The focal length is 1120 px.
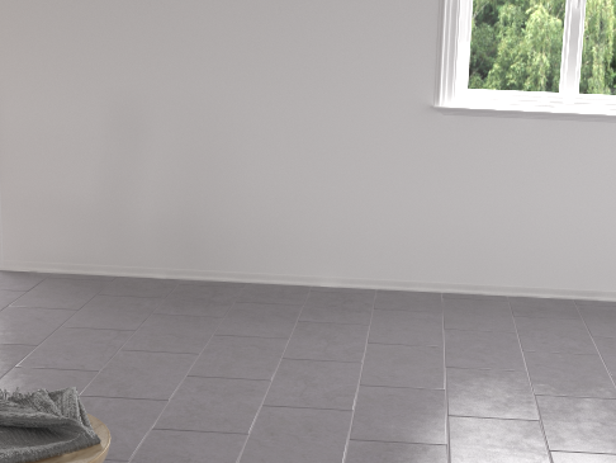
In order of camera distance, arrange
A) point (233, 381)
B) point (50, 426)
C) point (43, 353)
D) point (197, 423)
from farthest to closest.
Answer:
point (43, 353) → point (233, 381) → point (197, 423) → point (50, 426)

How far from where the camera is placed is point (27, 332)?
14.5 ft

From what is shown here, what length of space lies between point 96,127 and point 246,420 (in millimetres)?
2125

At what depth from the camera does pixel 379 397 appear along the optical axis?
377 centimetres

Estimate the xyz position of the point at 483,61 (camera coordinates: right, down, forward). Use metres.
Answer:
(0.81, -0.78, 5.18)

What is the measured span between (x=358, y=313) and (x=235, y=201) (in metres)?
0.85

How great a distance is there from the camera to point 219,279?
5.29 metres

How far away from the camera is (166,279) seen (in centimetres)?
529

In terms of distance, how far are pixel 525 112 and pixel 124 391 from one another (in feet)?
7.29

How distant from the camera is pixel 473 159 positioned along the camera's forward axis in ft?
16.6

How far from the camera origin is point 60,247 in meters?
5.35

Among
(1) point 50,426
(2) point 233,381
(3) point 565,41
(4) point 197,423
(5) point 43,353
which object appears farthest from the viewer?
(3) point 565,41

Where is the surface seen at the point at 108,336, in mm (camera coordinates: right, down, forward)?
(-768, 408, 4388)

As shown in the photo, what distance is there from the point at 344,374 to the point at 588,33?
213cm

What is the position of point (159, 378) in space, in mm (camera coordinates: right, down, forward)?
(-514, 511, 3920)

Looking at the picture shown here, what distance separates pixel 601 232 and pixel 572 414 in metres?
1.60

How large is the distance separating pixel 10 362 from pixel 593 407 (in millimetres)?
2051

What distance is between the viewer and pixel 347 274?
5.23 metres

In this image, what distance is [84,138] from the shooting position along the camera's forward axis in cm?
523

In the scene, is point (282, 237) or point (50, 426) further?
point (282, 237)

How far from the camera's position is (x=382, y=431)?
3468mm
